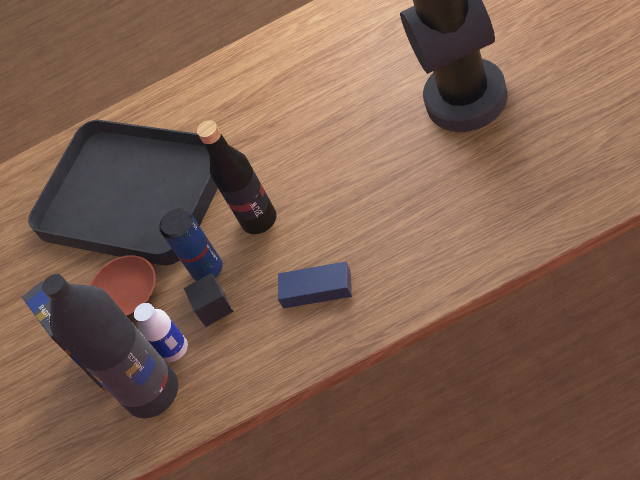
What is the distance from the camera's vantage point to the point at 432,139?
5.826ft

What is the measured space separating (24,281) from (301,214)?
1.564 ft

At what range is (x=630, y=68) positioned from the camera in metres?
1.743

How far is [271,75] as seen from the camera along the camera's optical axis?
6.404 feet

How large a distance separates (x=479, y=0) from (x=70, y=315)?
72.3 cm

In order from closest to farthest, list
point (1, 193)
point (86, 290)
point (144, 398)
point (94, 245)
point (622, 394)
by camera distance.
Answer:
point (86, 290), point (144, 398), point (94, 245), point (1, 193), point (622, 394)

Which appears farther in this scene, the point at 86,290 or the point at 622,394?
the point at 622,394

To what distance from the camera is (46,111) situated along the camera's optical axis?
3060mm

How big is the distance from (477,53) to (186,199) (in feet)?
1.728

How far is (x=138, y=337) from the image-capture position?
1.542m

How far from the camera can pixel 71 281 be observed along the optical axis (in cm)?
182.4

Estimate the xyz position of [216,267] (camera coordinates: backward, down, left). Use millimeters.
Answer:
(-1732, 42, 159)

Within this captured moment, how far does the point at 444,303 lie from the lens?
1.607 meters

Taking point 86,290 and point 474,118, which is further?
point 474,118

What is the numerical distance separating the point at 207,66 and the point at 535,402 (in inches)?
35.64

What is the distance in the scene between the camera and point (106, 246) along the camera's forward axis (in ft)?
5.927

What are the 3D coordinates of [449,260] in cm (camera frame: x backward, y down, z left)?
(-164.4, 3.0, -18.9)

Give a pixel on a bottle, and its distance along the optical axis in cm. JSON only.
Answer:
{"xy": [237, 181], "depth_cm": 166.2}
